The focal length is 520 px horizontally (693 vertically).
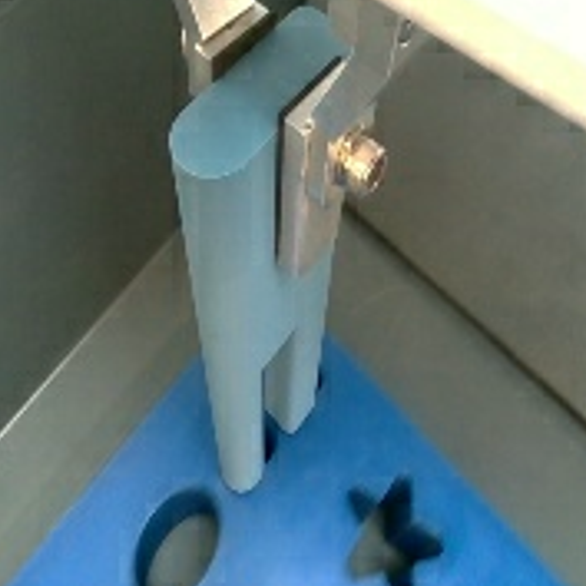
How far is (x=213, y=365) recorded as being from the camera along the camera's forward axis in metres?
0.167

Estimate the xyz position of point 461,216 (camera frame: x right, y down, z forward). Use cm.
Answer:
(10.3, -3.5, 33.0)

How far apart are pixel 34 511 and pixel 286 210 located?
0.714ft

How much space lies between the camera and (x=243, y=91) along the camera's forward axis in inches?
4.91

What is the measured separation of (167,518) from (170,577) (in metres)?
0.030

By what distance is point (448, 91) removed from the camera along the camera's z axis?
322 mm

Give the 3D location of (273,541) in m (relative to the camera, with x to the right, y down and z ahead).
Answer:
(-0.009, 0.084, 0.229)

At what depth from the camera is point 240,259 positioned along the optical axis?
0.133 meters

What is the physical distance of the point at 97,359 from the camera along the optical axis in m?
0.302

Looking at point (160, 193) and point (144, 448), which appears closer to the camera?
point (144, 448)

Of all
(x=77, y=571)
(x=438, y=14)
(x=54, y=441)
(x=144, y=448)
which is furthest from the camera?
(x=54, y=441)

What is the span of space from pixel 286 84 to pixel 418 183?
0.745 feet

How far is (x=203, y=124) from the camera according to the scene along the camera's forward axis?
120 mm

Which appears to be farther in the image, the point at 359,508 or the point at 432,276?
the point at 432,276

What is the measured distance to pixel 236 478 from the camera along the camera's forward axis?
0.223 metres

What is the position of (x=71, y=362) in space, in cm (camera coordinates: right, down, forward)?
(-13.4, 3.1, 30.0)

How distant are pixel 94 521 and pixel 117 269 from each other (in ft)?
0.423

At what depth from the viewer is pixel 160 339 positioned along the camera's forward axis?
0.312 m

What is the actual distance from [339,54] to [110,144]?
0.186 m

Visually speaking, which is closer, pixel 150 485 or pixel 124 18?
pixel 150 485

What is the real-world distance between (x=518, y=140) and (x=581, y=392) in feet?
0.380

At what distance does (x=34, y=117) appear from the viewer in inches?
9.33

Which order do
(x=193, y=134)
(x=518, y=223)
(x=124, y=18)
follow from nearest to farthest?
(x=193, y=134), (x=124, y=18), (x=518, y=223)
